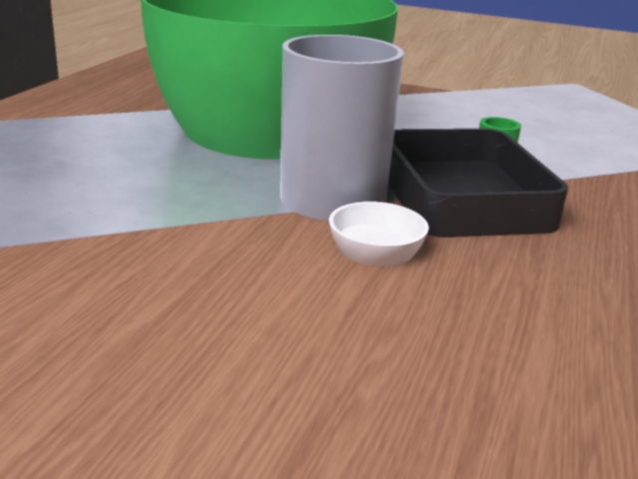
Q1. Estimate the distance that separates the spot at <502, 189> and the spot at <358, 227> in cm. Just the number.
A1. 12.6

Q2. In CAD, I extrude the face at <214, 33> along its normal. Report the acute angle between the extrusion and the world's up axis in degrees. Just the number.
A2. 89

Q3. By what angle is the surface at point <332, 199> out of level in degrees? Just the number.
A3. 89

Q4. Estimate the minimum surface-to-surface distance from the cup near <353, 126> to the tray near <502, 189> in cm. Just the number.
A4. 0.8

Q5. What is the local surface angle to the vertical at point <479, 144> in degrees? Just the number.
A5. 0

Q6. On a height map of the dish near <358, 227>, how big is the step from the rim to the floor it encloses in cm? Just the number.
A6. 1.2

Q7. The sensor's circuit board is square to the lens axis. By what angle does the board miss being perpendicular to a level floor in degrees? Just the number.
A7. 27

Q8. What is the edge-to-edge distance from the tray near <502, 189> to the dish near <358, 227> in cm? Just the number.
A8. 0.8

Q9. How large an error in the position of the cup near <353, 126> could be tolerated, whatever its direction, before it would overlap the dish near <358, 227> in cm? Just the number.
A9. 0.8

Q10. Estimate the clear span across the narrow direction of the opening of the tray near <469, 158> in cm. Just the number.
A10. 8.8

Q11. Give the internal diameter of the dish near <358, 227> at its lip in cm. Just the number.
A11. 5.3

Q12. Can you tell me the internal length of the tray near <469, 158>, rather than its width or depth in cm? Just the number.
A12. 11.3

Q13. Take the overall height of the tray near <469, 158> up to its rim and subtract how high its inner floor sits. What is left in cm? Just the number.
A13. 2.5

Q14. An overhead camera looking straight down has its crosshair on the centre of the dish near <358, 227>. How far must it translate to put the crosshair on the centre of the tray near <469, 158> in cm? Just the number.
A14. 10.4

